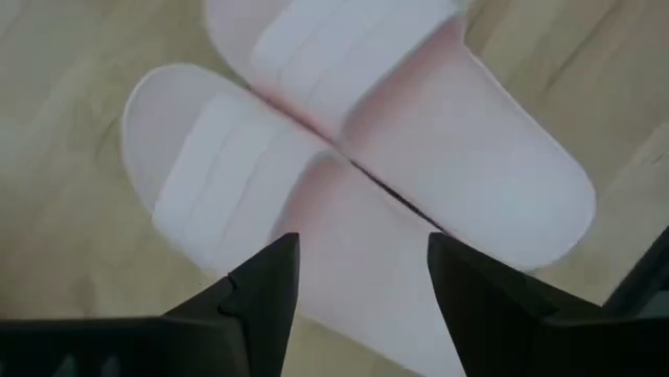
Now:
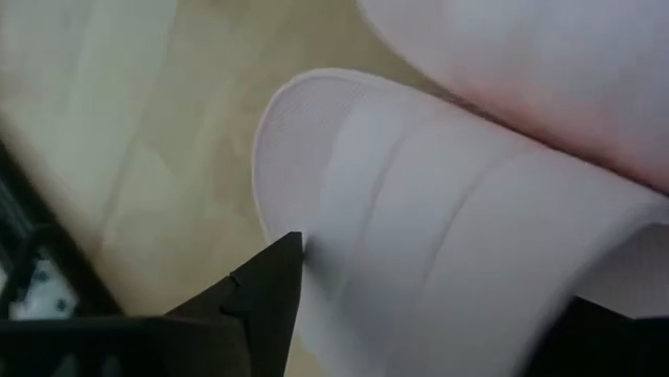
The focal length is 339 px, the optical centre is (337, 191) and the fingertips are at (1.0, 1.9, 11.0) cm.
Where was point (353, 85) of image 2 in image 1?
[198, 78]
